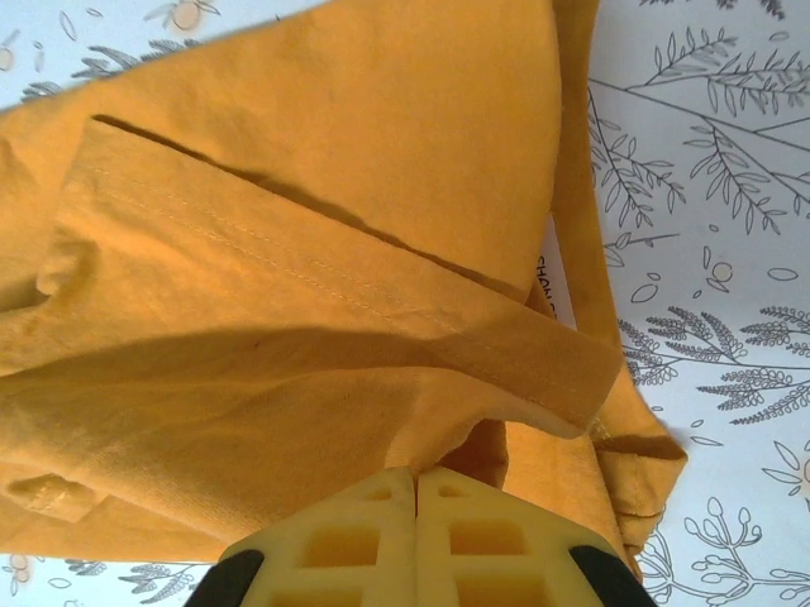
- Would a person carrying the shirt at x=317, y=253 over to the white neck label at x=553, y=285 have to move it toward the right or the left side of the photo?
- Right.
- Looking at the photo, should the gripper move up or down to increase its distance from the shirt at x=317, y=253?
- Down.
